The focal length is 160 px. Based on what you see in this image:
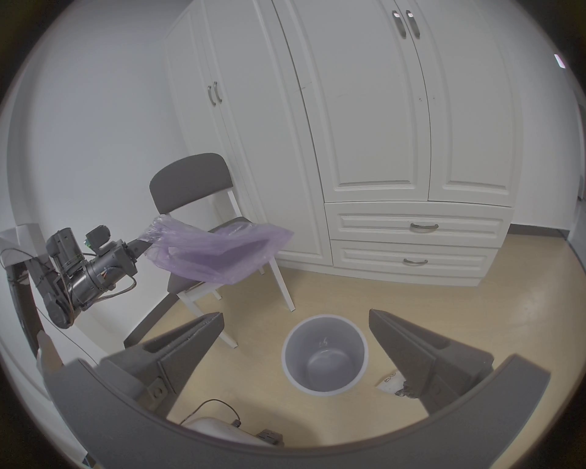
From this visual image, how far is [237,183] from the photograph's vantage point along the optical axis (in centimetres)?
79.1

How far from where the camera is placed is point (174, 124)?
0.731 m

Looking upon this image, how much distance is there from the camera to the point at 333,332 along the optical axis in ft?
1.513

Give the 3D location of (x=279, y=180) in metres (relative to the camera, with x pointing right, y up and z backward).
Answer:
(-0.060, 0.241, -0.677)

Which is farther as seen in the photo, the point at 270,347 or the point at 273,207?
the point at 273,207

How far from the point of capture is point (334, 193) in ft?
1.977

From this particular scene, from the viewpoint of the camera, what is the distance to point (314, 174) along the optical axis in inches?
23.37

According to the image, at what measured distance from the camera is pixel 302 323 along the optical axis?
0.432 meters

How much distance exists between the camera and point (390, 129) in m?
0.390

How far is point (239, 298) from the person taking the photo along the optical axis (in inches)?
35.02

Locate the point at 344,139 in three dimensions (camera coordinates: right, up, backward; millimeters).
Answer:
(176, 321, -474)

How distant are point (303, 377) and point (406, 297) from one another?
56.9 cm

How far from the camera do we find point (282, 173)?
2.139ft

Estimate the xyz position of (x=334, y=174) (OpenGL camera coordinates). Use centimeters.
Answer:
(15.5, 22.6, -55.9)

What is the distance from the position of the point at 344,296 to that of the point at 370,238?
1.050 ft

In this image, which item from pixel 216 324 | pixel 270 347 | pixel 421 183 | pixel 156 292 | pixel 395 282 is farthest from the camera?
pixel 156 292

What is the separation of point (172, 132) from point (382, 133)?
1.151 meters

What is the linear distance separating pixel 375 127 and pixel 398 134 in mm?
74

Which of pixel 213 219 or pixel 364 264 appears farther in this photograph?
pixel 213 219

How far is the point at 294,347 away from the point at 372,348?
32.6 cm

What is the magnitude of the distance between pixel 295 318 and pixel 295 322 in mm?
27

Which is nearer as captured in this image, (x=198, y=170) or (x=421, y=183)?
(x=421, y=183)

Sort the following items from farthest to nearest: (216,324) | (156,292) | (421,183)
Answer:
(156,292) > (421,183) > (216,324)
